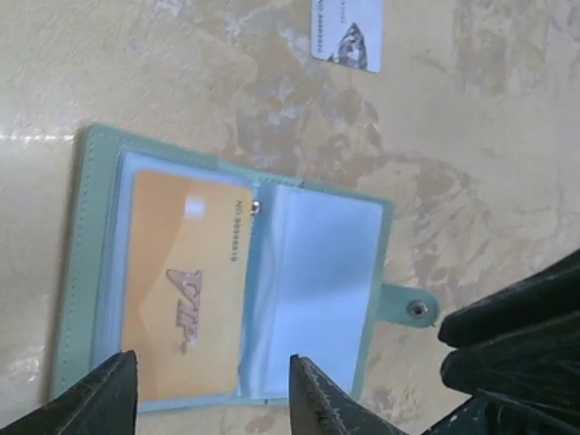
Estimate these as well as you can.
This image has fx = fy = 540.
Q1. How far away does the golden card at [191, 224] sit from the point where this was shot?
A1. 20.8 centimeters

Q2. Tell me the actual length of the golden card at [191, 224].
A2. 8.5 centimeters

